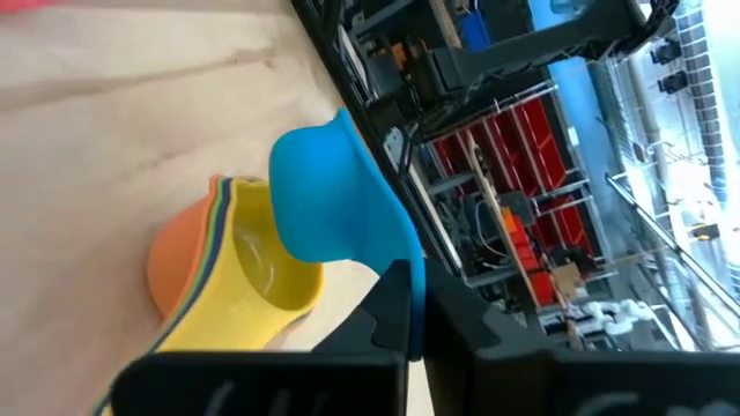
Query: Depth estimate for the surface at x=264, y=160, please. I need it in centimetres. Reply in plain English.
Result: The surface at x=264, y=160 lies at roughly 30.8 cm from the camera.
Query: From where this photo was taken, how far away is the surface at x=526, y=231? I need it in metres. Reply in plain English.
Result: The distance between the lens and the surface at x=526, y=231 is 3.559 m.
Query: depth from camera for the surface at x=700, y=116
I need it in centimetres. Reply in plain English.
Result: The camera is separated from the surface at x=700, y=116 by 339.0 cm.
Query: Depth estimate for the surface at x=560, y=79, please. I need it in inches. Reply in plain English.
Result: Relative to the camera, the surface at x=560, y=79 sits at a depth of 159.3 in.
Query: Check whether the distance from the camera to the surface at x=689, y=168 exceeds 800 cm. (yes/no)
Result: no
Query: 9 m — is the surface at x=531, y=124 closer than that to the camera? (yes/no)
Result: yes
